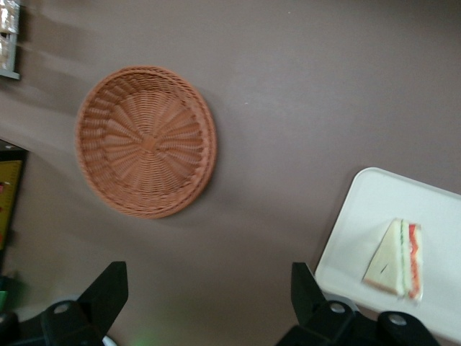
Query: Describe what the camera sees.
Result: A round brown wicker basket and a white tray holding a wedge of sandwich sit on a plain grey-brown surface. Two dark gripper fingers reach in from the bottom, and parts of other objects, including a black and yellow one, show at the left edge.
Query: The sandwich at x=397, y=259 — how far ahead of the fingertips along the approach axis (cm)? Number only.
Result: 29.6
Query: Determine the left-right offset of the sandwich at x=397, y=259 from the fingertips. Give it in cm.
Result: 30.0 right
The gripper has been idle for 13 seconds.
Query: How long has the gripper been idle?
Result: The gripper has been idle for 13 seconds.
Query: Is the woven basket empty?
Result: Yes, there is nothing in the basket.
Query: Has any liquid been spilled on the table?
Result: No, none is visible.
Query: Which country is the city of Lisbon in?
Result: Portugal
